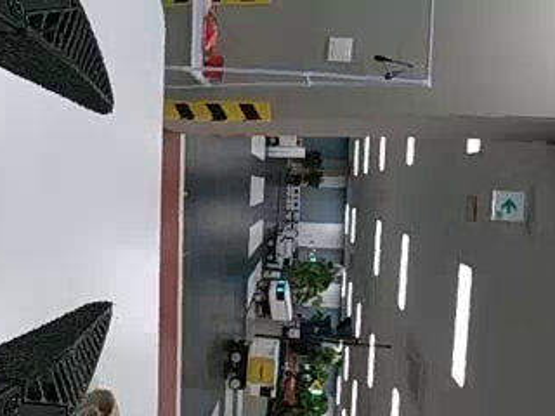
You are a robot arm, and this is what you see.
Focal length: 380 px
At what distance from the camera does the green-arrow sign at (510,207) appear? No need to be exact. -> I'd estimate 286cm.
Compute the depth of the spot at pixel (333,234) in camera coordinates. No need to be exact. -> Somewhere near 1223cm.
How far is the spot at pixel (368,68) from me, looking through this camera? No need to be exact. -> Maybe 199cm.
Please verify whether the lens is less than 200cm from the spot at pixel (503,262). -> Nope.
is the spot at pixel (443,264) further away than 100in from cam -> Yep.
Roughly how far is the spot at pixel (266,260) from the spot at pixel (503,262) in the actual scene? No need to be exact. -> Straight line: 661cm.
